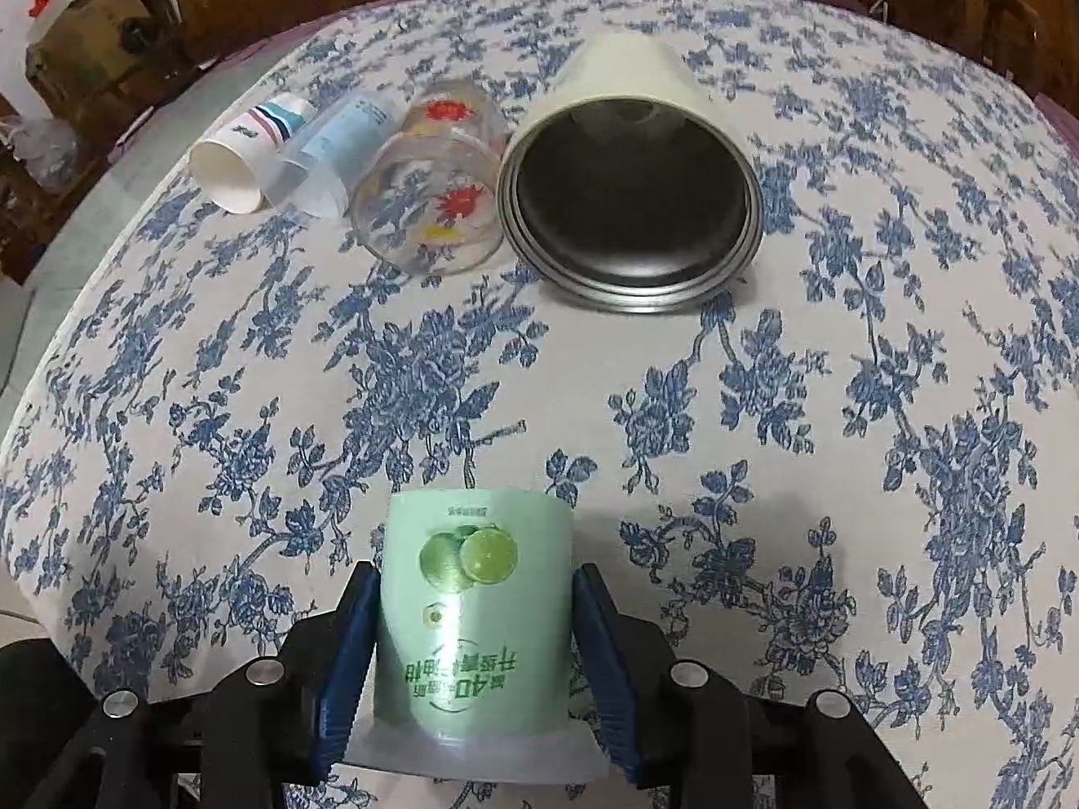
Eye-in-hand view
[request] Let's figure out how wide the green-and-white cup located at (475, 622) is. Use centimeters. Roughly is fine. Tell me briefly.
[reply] The green-and-white cup located at (475, 622) is roughly 4 cm across.
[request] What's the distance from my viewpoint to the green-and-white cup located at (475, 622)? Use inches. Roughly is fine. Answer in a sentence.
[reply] The green-and-white cup located at (475, 622) appears at a camera distance of 4 in.
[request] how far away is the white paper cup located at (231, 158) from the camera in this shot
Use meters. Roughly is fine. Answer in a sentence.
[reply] The distance between the lens and the white paper cup located at (231, 158) is 0.27 m.
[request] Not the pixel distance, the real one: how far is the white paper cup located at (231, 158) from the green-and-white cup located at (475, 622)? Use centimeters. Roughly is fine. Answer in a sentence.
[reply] The white paper cup located at (231, 158) and the green-and-white cup located at (475, 622) are 33 cm apart.
